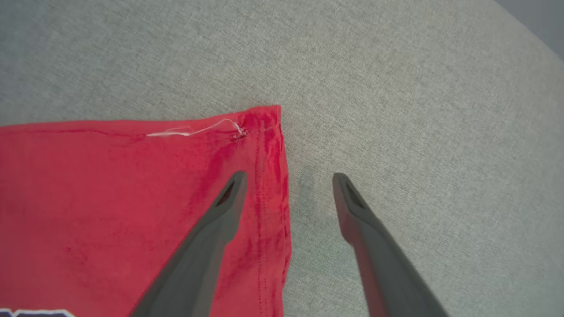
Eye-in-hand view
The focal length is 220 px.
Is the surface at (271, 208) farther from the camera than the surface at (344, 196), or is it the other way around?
the surface at (271, 208)

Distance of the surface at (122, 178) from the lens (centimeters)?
Its depth is about 14.0 cm.

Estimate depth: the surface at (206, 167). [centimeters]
Somewhere near 14.4 cm.

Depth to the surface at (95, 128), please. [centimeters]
13.8 cm from the camera.

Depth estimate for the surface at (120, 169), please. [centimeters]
Looks like 14.0 cm.

